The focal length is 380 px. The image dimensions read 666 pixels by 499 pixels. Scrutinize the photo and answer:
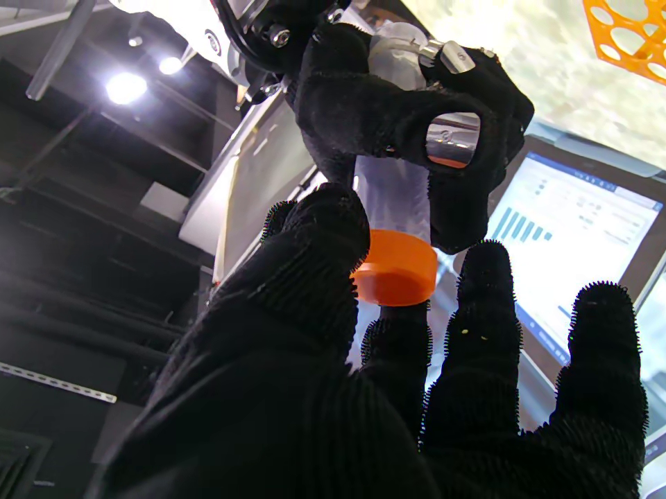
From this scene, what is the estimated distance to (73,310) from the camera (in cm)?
294.6

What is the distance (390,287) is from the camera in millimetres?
130

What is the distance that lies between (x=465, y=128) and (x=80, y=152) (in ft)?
15.295

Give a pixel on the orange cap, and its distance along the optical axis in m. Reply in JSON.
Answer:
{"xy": [395, 269], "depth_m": 0.126}

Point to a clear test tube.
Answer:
(393, 191)

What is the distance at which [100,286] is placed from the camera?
11.507 feet

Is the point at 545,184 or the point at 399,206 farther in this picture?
the point at 545,184

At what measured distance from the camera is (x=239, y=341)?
0.221ft

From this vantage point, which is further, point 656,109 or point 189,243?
point 189,243

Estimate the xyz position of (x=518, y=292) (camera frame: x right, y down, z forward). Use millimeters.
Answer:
(364, 83, 707)

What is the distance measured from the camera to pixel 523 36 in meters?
0.462

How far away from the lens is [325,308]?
7.5 cm

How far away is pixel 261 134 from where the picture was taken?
2479 mm

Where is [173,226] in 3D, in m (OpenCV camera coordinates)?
(-1.502, -0.215, 3.778)

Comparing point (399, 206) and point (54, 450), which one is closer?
point (399, 206)

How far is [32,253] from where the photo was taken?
3.190 m

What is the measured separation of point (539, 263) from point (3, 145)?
4353 mm

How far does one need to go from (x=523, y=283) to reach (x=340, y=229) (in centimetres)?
72.3

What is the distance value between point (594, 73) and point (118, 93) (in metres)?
4.852
